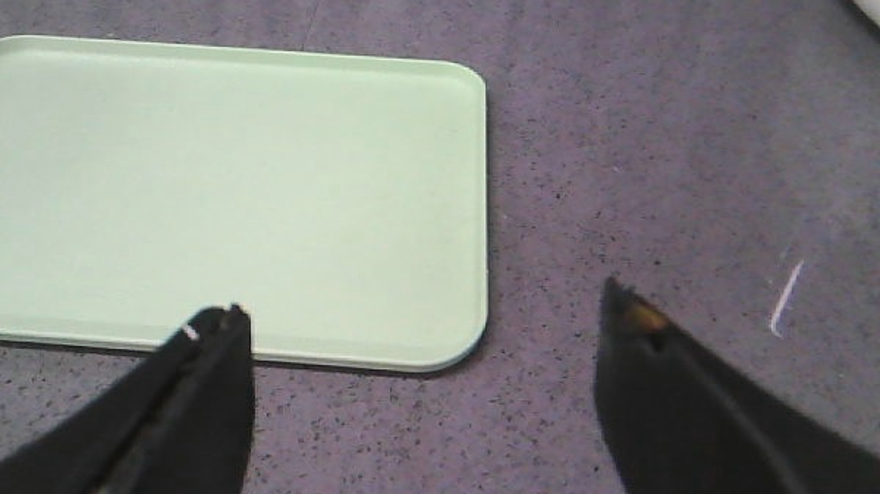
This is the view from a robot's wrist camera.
Does the light-green tray located at 132,186 lie on the left-hand or right-hand side of the gripper?
left
The light-green tray located at 132,186 — depth in inches?
17.0 inches
